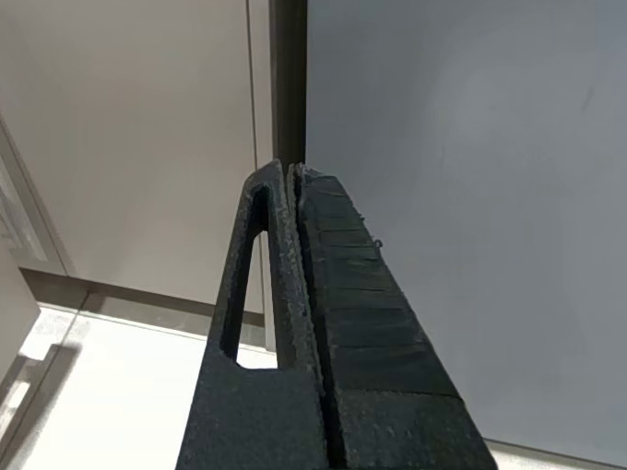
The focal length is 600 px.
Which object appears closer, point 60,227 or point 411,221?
point 411,221

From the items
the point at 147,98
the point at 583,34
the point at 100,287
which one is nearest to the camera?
the point at 583,34

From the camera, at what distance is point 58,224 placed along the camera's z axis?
2.419ft

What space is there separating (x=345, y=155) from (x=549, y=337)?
0.284 meters

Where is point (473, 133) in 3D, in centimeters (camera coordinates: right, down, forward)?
(11.9, -7.8, 46.3)

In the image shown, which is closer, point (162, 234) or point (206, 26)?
point (206, 26)

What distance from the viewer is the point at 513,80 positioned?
1.399 feet

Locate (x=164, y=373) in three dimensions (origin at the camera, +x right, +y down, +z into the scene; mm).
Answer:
(-203, 187, 794)

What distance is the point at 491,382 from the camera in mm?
690

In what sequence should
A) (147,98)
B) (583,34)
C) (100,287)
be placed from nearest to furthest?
(583,34) → (147,98) → (100,287)

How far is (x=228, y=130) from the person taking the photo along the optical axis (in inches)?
22.52

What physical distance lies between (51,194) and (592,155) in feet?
1.892

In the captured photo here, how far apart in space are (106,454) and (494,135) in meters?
0.613

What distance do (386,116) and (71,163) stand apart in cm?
37.9

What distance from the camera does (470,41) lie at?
41.2 centimetres

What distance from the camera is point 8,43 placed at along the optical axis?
1.780 ft

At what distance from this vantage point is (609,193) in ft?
1.566

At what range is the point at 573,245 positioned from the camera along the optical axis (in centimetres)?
52.2

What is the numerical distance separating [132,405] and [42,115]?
39.8 centimetres

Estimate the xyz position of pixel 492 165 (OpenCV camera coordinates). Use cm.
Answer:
(13.8, -5.5, 48.0)

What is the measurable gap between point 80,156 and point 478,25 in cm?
44.1

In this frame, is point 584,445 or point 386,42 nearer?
point 386,42

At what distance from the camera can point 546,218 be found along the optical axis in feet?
1.662
